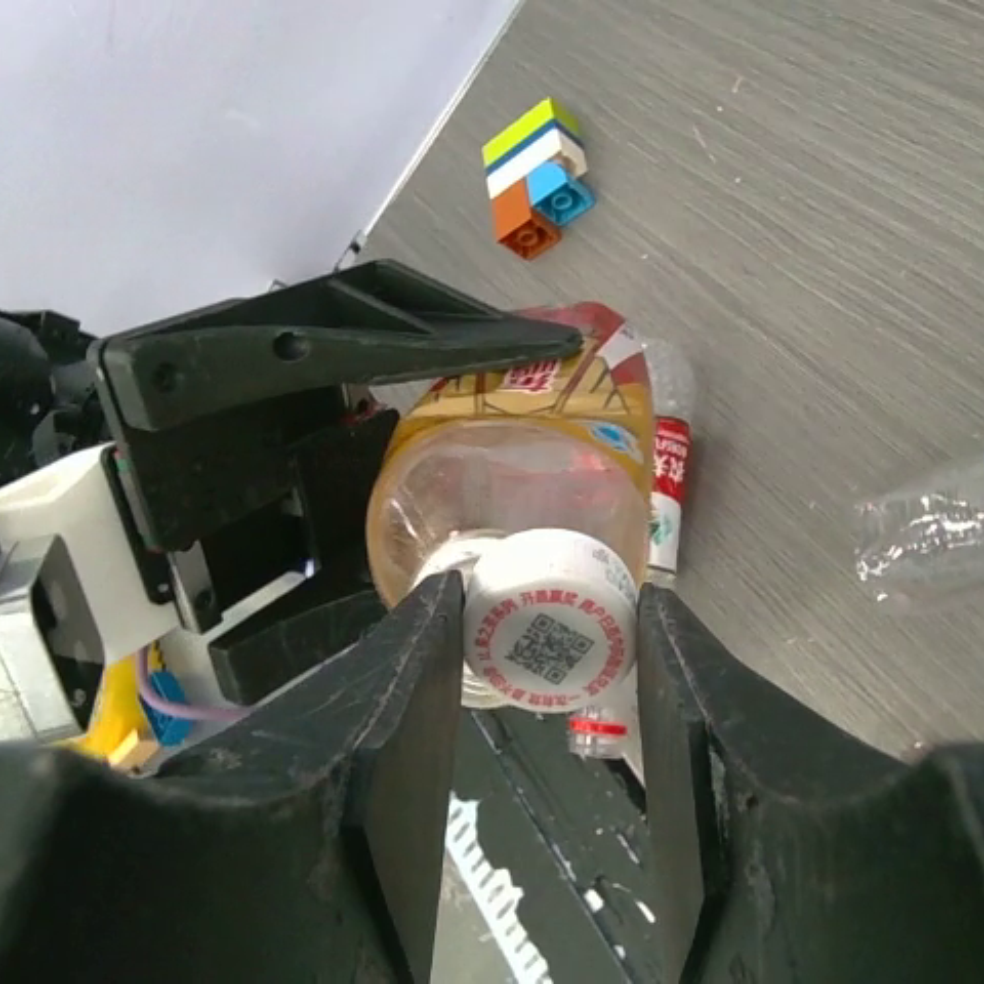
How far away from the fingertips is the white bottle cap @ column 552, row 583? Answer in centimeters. About 1.8cm.
